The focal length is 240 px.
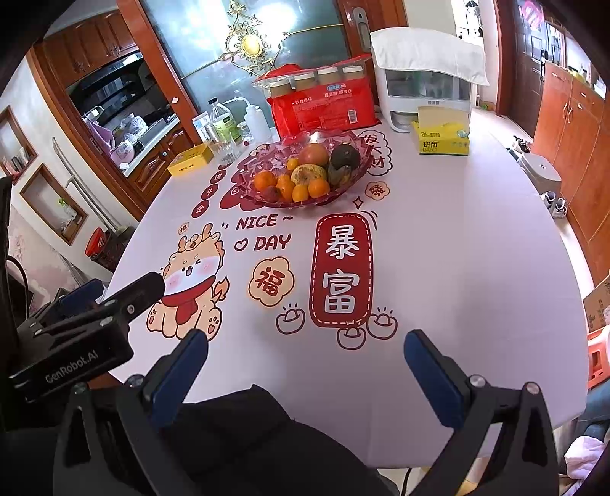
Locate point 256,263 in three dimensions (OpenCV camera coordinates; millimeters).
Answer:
(-88, 1, 411)

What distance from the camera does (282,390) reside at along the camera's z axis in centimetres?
28.2

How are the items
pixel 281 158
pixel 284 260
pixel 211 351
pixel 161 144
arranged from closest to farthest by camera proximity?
pixel 211 351 → pixel 284 260 → pixel 281 158 → pixel 161 144

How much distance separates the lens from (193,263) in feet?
1.50

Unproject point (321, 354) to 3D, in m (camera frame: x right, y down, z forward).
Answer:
(0.022, 0.124, 0.298)

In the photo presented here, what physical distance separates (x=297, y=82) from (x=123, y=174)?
4.192ft

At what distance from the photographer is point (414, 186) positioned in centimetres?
41.6

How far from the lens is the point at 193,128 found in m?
0.74

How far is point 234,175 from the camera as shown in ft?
1.99

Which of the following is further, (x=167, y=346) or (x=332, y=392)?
(x=167, y=346)

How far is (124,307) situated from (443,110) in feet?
2.15

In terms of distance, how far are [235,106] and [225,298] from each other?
0.67 metres

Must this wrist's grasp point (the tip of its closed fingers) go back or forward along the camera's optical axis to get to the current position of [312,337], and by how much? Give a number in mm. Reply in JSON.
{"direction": "forward", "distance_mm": 185}

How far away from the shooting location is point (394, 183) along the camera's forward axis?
43.3cm

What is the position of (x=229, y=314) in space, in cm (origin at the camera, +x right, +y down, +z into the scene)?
(-12.6, 8.6, 36.7)

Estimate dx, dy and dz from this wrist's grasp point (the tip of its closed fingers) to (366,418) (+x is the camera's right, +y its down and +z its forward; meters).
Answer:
(0.075, 0.157, 0.107)

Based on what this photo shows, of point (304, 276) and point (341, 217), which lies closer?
point (304, 276)

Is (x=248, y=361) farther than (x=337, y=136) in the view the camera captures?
No

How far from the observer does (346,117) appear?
0.55m

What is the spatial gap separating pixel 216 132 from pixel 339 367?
2.669 ft

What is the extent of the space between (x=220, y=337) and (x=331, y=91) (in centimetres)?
62.3

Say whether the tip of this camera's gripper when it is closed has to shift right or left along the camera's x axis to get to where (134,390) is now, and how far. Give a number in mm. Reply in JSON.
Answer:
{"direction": "left", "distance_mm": 65}

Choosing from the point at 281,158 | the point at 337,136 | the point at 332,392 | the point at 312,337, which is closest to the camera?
the point at 332,392

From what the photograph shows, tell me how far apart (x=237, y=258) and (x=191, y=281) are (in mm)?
112

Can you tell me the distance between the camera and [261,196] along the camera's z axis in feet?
1.41

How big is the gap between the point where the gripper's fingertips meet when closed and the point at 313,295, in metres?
0.22

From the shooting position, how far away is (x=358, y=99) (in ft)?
1.66
